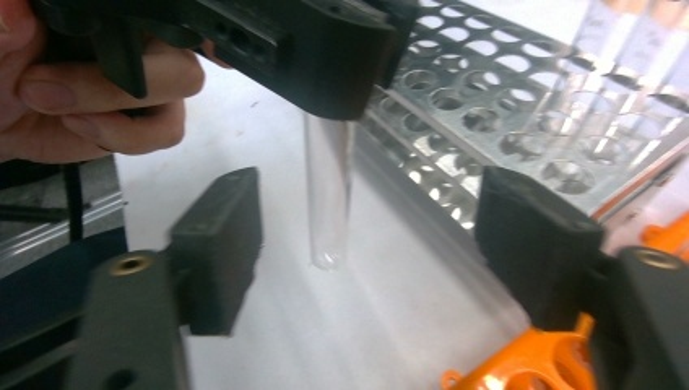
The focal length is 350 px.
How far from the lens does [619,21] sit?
0.534 feet

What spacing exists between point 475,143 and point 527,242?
91mm

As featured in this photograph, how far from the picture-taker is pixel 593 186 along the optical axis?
0.458 ft

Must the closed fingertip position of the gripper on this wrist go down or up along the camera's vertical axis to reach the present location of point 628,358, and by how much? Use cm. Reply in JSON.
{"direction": "down", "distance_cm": 2.0}

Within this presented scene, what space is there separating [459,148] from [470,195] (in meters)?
0.026

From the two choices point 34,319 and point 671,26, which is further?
point 34,319

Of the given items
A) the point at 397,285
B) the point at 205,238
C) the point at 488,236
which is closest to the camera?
the point at 205,238

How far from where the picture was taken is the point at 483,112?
17.5 cm

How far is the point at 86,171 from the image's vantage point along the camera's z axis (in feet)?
4.229

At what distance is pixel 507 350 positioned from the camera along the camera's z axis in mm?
130

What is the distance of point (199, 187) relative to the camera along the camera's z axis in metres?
0.271

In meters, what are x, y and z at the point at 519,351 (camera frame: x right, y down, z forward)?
(0.064, 0.057, 0.128)

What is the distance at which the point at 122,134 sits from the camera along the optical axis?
14.3cm

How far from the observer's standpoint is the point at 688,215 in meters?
0.154

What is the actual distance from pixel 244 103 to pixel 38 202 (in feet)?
4.483

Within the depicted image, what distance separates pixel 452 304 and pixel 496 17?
18.6 cm

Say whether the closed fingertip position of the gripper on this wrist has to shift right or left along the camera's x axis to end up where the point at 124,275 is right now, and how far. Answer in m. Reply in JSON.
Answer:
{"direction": "left", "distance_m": 0.049}

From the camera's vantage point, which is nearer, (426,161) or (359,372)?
(359,372)

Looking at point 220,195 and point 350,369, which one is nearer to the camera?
point 220,195

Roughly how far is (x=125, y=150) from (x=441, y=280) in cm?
17.0

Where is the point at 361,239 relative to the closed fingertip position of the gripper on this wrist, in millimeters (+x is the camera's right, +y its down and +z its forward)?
(3, 19, 111)

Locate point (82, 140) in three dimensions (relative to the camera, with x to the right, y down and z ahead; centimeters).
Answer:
(-12.2, -2.6, 16.3)

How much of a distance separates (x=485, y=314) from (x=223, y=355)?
0.142m

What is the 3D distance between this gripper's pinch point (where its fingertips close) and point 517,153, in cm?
8.5

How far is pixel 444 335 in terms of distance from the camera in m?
0.181

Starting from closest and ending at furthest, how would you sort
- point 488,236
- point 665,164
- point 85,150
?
point 488,236
point 665,164
point 85,150

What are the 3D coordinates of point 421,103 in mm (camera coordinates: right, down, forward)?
(41, -49, 186)
